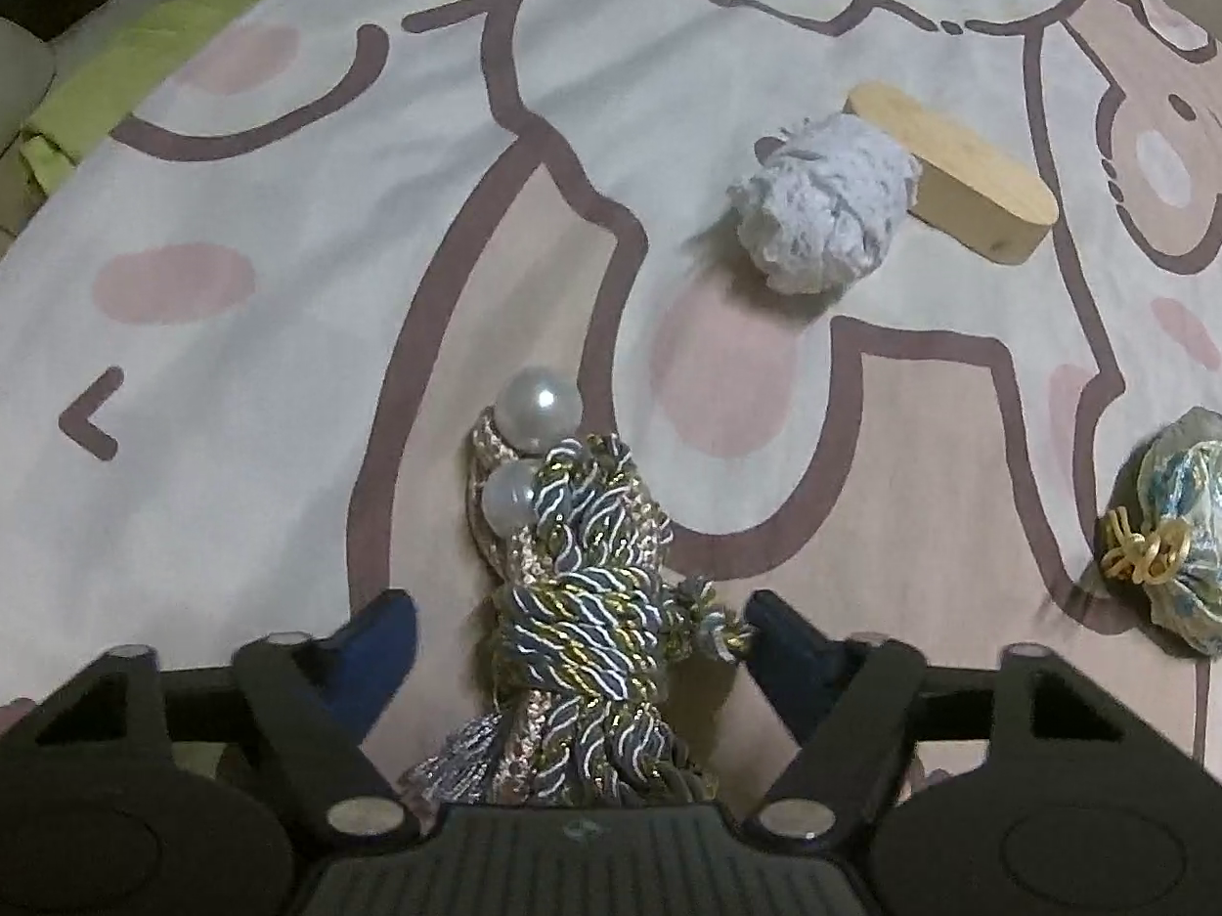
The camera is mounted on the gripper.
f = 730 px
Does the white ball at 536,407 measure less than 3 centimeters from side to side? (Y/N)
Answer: Y
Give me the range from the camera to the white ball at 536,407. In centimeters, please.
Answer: 15.0 centimeters, roughly.
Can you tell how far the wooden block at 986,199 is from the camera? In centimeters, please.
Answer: Roughly 22.0 centimeters.
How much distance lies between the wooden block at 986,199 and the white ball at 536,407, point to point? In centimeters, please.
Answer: Estimated: 18.5 centimeters.
